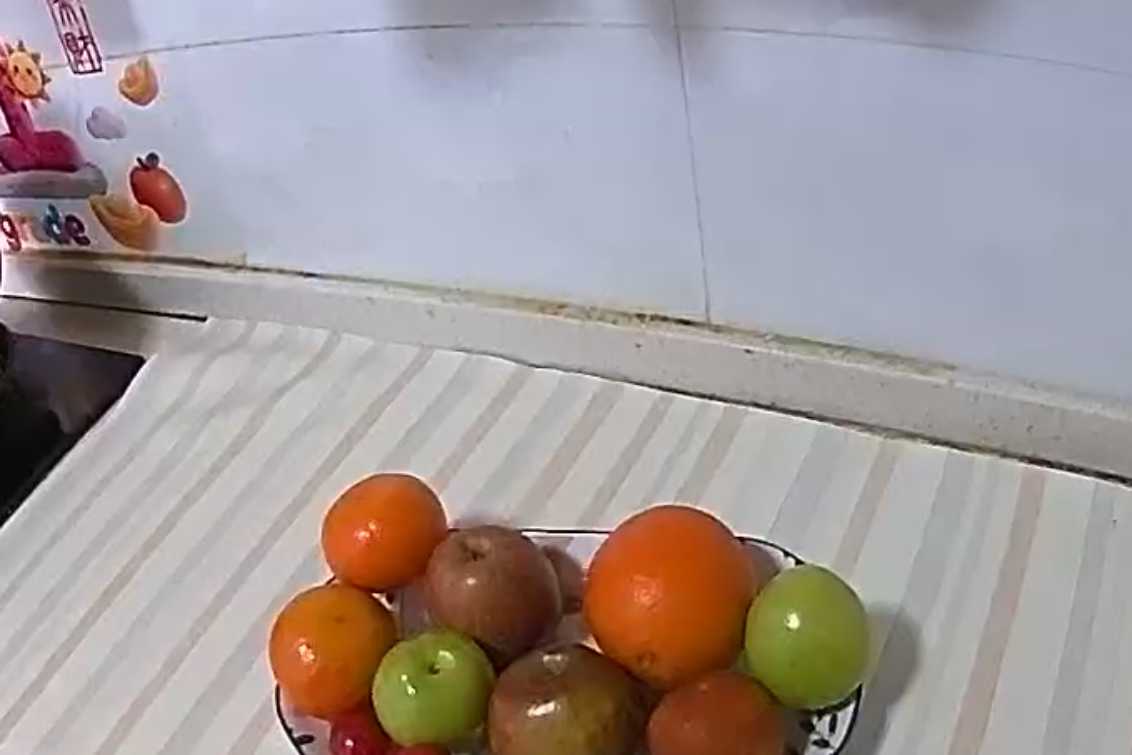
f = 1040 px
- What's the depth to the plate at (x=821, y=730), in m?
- 0.432 meters
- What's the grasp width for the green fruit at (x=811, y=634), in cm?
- 5.7 centimeters
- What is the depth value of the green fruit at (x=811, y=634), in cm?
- 41.1 centimeters
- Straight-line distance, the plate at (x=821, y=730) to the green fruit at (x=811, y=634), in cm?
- 5.0 centimeters
